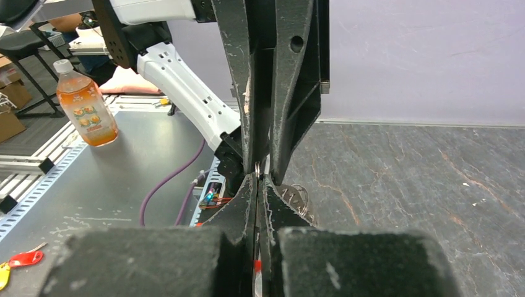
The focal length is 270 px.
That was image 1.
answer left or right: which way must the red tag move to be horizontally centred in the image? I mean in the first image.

right

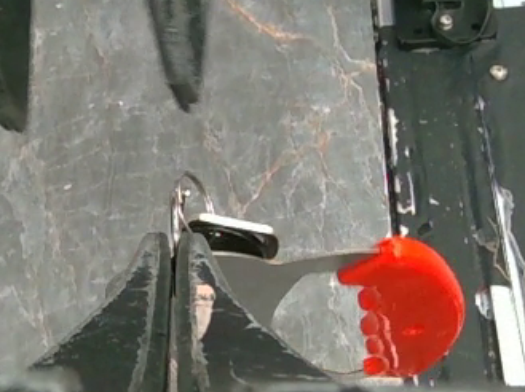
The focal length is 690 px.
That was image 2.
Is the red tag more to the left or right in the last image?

right

